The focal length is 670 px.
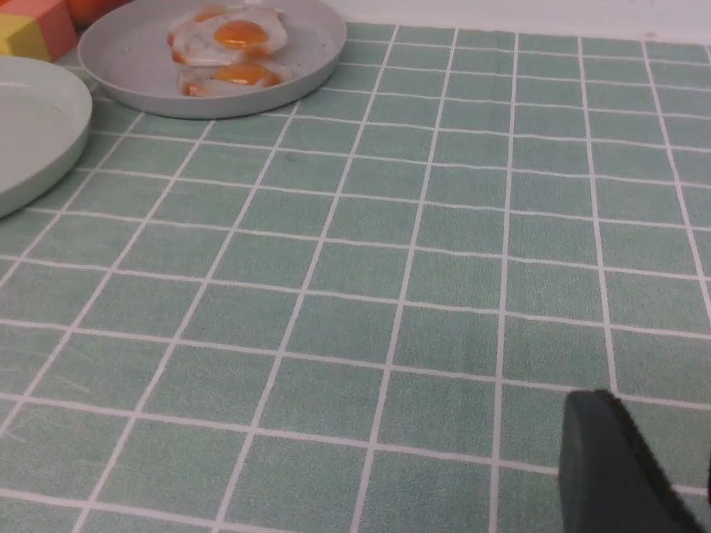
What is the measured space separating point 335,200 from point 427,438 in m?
0.164

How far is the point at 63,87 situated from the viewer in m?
0.456

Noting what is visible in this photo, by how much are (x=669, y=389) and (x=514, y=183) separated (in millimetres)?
155

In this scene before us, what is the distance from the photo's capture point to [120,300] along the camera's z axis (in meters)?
0.327

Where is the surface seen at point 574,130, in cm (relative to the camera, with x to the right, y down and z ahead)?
(14.1, -8.8, 42.9)

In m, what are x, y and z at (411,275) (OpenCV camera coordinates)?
(0.028, 0.005, 0.332)

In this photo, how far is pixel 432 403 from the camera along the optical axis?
0.902ft

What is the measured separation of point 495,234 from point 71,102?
0.287 metres

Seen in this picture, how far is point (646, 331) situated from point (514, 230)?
8.8 centimetres

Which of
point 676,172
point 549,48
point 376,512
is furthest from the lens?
point 549,48

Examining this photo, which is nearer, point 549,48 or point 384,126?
point 384,126

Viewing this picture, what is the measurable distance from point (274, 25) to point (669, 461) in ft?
1.332

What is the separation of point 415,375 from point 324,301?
6.1cm

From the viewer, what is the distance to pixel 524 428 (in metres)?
0.263

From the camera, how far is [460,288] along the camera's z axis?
32.4cm

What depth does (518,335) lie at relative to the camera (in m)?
0.300

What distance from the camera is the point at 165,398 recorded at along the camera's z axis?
0.928ft

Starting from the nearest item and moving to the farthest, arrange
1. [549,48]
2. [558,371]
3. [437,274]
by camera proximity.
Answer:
[558,371] < [437,274] < [549,48]

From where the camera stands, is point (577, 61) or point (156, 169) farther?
point (577, 61)

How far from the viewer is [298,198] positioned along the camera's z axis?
38.4cm

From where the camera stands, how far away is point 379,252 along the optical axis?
0.345m

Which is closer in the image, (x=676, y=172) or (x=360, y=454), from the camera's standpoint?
(x=360, y=454)

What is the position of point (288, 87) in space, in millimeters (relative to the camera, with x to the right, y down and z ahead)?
(-43, -117, 446)
